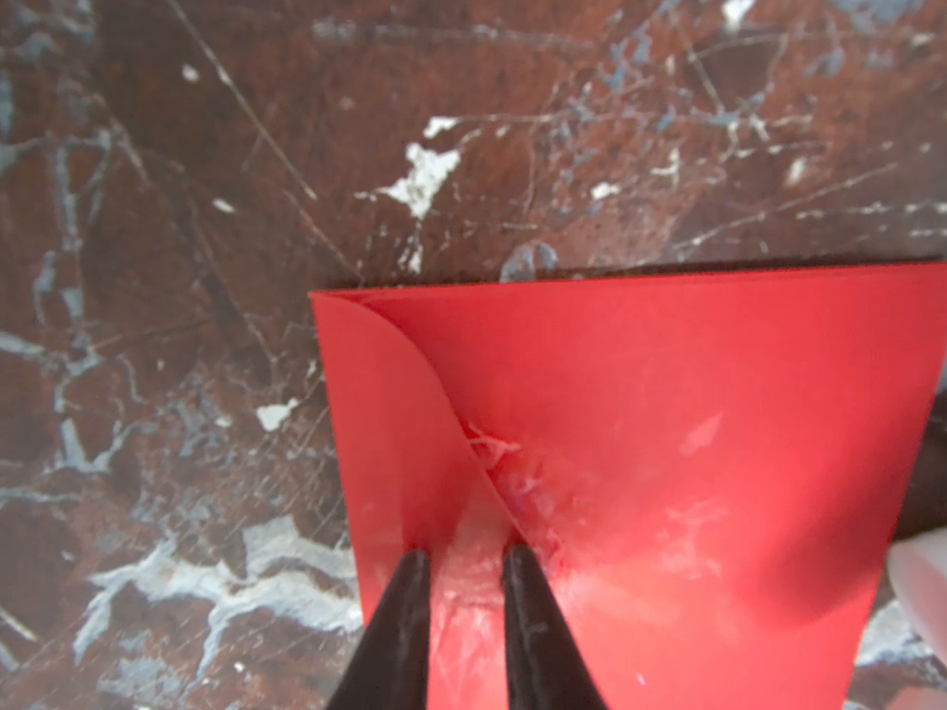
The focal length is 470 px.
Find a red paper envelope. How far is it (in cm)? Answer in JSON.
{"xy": [680, 425], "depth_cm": 8.7}
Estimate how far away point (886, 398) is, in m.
0.085
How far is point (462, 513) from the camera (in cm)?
9.1
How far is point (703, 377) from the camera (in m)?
0.084
